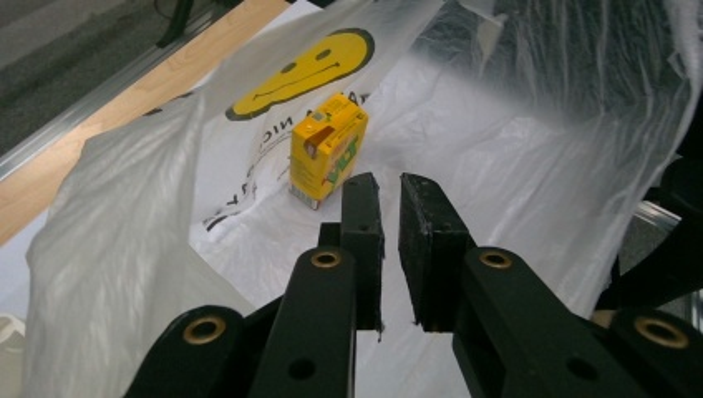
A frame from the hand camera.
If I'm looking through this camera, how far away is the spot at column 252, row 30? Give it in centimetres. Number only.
54.3
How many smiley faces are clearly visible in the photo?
There is one smiley face.
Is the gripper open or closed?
Slightly open
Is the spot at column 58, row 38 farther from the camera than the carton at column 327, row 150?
yes
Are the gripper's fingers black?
Yes, they're black
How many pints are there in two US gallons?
There are 16 pints in two US gallons.
